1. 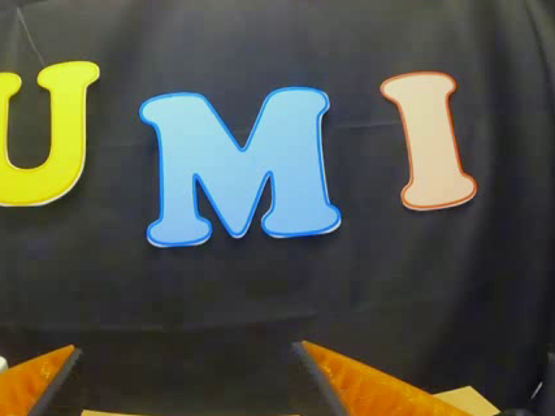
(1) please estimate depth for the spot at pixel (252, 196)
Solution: 75.4 cm.
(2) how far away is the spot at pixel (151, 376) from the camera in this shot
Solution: 72.1 cm.
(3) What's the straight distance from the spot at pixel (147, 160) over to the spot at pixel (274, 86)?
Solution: 28.3 cm.
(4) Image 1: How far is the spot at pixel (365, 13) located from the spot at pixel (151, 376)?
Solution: 93.2 cm.
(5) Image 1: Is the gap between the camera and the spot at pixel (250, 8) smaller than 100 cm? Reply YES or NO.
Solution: YES.
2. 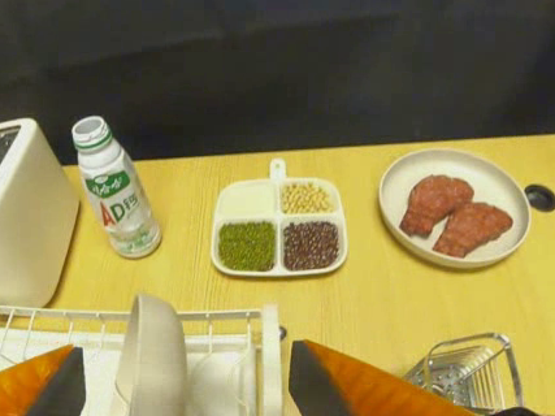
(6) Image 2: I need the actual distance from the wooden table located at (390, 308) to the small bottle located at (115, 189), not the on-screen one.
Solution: 32.5 cm.
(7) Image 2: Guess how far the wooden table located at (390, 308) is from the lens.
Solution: 43.9 cm.
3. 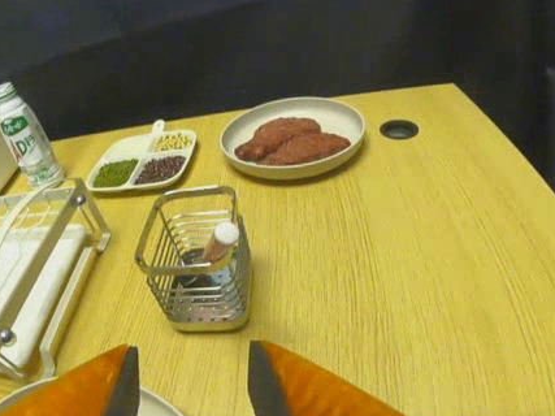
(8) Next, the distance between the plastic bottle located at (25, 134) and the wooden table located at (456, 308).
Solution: 60.4 cm.
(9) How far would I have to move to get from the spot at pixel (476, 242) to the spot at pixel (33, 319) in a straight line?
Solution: 43.9 cm.
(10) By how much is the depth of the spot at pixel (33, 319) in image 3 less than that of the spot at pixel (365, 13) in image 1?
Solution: 44.9 cm.
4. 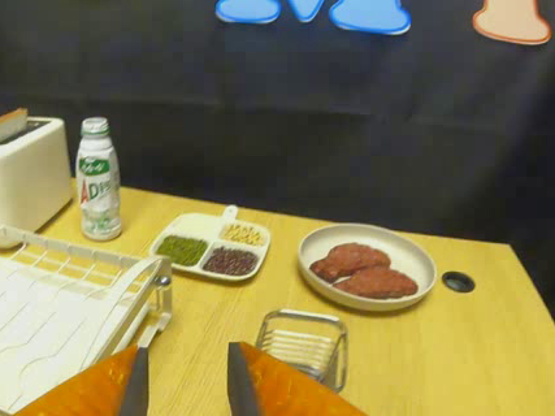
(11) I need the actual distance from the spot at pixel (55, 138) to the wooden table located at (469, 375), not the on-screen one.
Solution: 69.4 cm.
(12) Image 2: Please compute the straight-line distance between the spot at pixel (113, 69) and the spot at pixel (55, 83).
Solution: 10.3 cm.
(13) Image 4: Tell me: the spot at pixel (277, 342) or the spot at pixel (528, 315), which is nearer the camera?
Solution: The spot at pixel (277, 342).
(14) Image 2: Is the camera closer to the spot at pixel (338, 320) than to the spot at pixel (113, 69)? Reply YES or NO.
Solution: YES.
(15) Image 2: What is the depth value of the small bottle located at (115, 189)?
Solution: 41.0 cm.
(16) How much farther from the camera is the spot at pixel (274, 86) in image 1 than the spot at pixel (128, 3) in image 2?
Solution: 26.2 cm.
